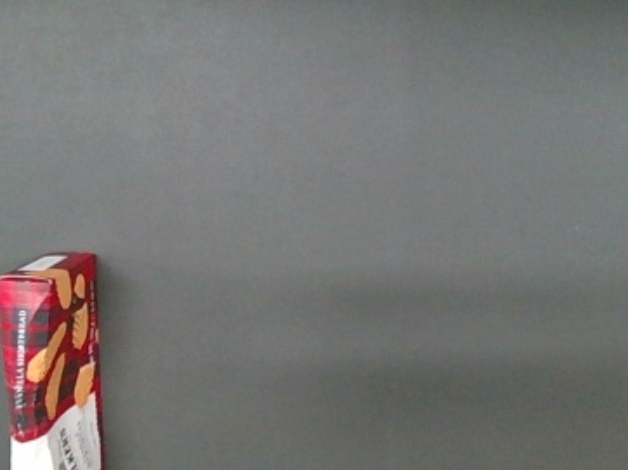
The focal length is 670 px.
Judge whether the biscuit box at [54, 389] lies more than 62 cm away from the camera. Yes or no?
no
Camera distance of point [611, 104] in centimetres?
54.4 cm
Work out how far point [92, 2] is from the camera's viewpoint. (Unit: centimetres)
51.1 cm
